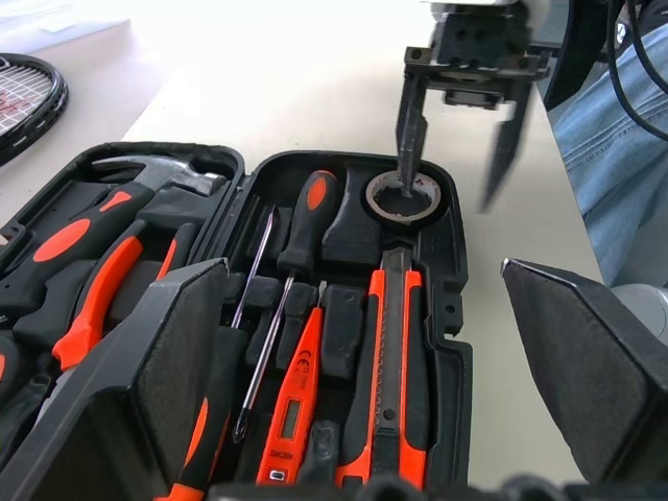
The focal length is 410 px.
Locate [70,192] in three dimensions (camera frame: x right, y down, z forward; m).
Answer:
(-0.190, -0.042, 0.295)

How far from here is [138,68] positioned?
0.483m

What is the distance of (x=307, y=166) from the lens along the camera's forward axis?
0.304 meters

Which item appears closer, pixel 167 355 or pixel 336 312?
pixel 167 355

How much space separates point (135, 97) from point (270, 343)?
358 millimetres

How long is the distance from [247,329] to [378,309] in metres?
0.070

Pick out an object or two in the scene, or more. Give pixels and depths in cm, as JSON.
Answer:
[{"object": "tape roll", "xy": [401, 198], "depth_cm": 28.0}]

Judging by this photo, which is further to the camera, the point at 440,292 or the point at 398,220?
the point at 398,220

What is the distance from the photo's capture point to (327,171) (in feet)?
0.994

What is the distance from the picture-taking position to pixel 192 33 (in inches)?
21.34

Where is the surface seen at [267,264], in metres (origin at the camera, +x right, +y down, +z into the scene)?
(-0.040, 0.008, 0.250)

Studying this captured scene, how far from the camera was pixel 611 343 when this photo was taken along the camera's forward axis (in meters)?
0.065

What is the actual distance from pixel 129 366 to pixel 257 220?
21.6 centimetres

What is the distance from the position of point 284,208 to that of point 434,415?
0.164 meters

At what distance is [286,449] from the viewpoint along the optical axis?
0.176m

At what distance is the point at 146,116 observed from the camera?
407 mm

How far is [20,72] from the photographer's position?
470 millimetres

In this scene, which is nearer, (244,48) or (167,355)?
(167,355)
